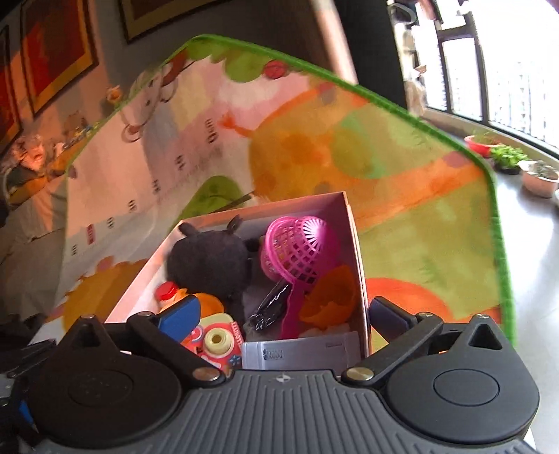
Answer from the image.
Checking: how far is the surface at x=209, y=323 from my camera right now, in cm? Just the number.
16.5

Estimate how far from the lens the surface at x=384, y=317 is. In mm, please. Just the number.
106

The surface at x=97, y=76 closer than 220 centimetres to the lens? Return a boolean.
True

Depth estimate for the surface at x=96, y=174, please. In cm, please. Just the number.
55.4

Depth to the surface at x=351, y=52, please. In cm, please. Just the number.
73.1

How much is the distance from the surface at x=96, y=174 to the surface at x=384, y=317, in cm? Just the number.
73.6

